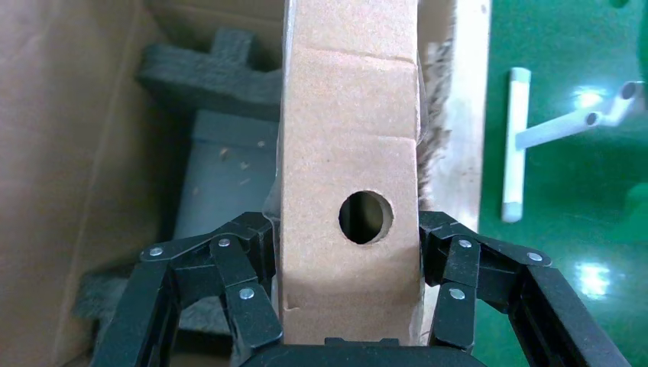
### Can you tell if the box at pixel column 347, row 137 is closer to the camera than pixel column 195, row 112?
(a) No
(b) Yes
b

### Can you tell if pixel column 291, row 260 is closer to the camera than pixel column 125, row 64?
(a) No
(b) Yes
b

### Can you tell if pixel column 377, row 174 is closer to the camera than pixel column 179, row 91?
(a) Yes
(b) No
a

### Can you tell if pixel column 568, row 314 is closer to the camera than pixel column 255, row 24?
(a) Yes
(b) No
a

